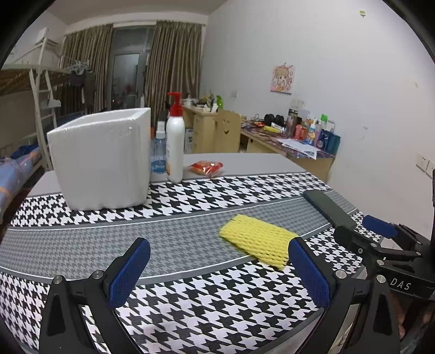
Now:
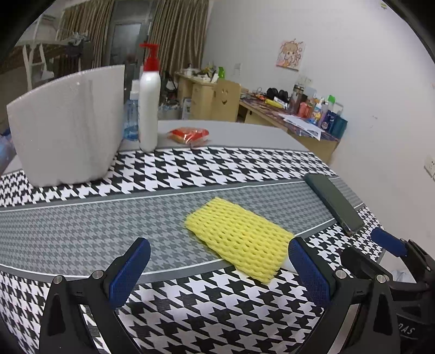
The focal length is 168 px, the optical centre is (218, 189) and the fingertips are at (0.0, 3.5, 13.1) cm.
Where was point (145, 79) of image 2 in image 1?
[173, 123]
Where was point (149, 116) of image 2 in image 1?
[177, 153]
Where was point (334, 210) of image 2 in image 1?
[329, 217]
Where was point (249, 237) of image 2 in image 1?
[266, 237]
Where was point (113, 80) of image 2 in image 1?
[146, 121]
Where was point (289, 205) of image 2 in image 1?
[292, 216]
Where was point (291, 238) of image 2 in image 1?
[293, 237]
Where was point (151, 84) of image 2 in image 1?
[178, 127]
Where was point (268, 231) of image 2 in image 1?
[279, 233]
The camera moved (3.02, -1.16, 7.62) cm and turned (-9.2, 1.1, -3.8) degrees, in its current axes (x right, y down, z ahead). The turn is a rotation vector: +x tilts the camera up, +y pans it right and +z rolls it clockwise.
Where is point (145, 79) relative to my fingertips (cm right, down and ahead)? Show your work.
Same point in image 1: (173, 123)
Lens distortion: too large to triangulate
Estimated depth: about 20.1 cm
Right of the camera: about -11.4 cm
Down from the camera: about -17.0 cm
Offset = (right, down, depth) - fingertips = (-11.4, -17.0, 20.1) - (0.0, 3.5, 13.1) = (-11.4, -20.5, 7.0) cm
If I closed now, would that point be between the fingertips? no
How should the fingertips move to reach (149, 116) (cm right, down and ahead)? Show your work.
Same point in image 1: (177, 153)
Lens distortion: too large to triangulate
Estimated depth: about 24.1 cm
Right of the camera: about -11.4 cm
Down from the camera: about -11.9 cm
Offset = (right, down, depth) - fingertips = (-11.4, -11.9, 24.1) - (0.0, 3.5, 13.1) = (-11.4, -15.4, 11.0) cm
If I closed now, would that point be between the fingertips? no
